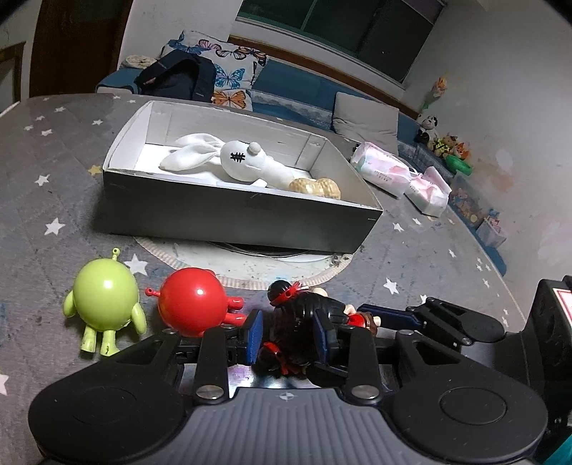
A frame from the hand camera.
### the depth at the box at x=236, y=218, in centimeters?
About 23.3 cm.

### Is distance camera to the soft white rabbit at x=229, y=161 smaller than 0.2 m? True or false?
false

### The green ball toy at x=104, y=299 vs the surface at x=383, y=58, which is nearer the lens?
Pretty sure it's the green ball toy at x=104, y=299.

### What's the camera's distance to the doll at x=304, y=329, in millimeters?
The depth is 158 mm.

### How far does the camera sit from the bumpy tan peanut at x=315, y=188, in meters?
Somewhere near 0.309 m.

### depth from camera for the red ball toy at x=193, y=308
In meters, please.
About 0.154 m from the camera.

